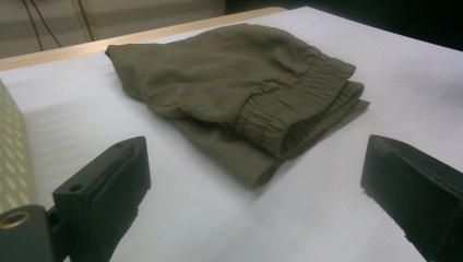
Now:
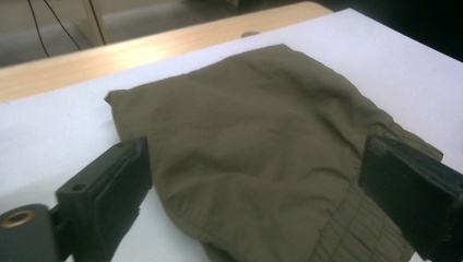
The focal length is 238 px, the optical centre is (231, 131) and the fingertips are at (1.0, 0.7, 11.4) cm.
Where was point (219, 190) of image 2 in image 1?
[186, 88]
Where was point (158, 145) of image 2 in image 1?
[143, 67]
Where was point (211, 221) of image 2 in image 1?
[179, 100]
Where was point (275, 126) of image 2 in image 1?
[234, 64]
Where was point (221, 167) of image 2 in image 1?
[190, 81]
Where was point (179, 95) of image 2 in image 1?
[161, 48]
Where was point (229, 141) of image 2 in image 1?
[197, 69]
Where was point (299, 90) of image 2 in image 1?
[254, 45]
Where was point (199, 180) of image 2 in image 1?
[172, 85]
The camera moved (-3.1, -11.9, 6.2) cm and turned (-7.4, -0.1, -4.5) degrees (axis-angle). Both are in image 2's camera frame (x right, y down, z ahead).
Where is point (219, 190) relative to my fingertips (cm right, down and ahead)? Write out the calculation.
Match in image 1: (186, 88)
Lens distortion: small
Without the rotation = (186, 88) rotated by (7.4, 0.1, 4.5) degrees = (190, 52)
Shift in y = 52 - 190 = -138 px
Pixels from centre = 52 - 131 = -79 px
Depth = (focal length × move down - pixels from centre × move ahead) / shift = (238 × (-11.9) - (-79) × 6.2) / (-138) = (-2832.2 - (-489.8)) / (-138) = -2342.4 / (-138) = 17.0 cm
Right of the camera = (x - centre x) × depth / focal length = (219 - 231) × 17.0 / 238 = -0.9 cm
Down from the camera = (y - centre y) × depth / focal length = (190 - 131) × 17.0 / 238 = 4.2 cm
Offset = (right, down, depth) - fingertips = (-0.9, 4.2, 17.0) - (1.0, 0.7, 11.4) = (-1.9, 3.5, 5.6) cm
Between the fingers? no
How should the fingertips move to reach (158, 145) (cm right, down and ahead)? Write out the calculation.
Match in image 1: (143, 67)
Lens distortion: small
Without the rotation = (143, 67) rotated by (7.4, 0.1, 4.5) degrees = (146, 26)
Shift in y = 26 - 145 = -119 px
Pixels from centre = 26 - 131 = -105 px
Depth = (focal length × move down - pixels from centre × move ahead) / shift = (238 × (-11.9) - (-105) × 6.2) / (-119) = (-2832.2 - (-651)) / (-119) = -2181.2 / (-119) = 18.3 cm
Right of the camera = (x - centre x) × depth / focal length = (158 - 231) × 18.3 / 238 = -5.6 cm
Down from the camera = (y - centre y) × depth / focal length = (145 - 131) × 18.3 / 238 = 1.1 cm
Offset = (right, down, depth) - fingertips = (-5.6, 1.1, 18.3) - (1.0, 0.7, 11.4) = (-6.6, 0.4, 6.9) cm
Between the fingers? no
